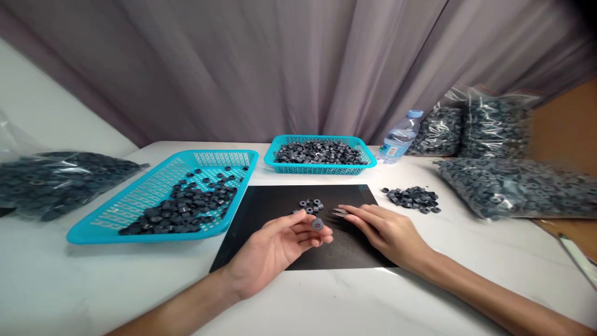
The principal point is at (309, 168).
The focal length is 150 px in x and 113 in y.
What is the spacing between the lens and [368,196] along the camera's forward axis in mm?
343

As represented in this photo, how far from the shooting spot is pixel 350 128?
20.44 inches

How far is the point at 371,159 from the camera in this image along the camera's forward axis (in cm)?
38.3

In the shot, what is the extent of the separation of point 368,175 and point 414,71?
0.36 m

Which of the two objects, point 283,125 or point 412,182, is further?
point 283,125

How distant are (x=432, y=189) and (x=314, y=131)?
400 mm

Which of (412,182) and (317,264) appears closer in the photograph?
(317,264)

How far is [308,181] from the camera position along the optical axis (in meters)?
0.38

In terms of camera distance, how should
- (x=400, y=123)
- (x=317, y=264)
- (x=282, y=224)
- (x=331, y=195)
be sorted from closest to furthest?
(x=282, y=224) → (x=317, y=264) → (x=331, y=195) → (x=400, y=123)

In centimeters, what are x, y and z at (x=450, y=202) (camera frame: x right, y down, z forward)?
(32.1, 10.3, 33.8)

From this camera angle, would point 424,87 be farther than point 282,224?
Yes

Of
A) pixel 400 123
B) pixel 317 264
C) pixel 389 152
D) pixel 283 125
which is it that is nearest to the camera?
pixel 317 264

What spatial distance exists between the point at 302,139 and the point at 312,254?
1.328 ft

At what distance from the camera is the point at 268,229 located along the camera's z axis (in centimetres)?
16.9

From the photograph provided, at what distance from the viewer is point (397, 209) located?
311mm

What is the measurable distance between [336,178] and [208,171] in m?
0.34

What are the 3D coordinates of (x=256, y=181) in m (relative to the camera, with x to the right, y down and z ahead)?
(-0.132, 0.044, 0.371)

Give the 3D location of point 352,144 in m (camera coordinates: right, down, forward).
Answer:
(0.145, -0.108, 0.494)

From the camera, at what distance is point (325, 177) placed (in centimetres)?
39.2

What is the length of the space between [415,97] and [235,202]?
566 millimetres

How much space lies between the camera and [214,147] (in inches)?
20.80

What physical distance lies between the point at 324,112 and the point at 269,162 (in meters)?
0.27

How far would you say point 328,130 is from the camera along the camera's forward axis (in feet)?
1.67
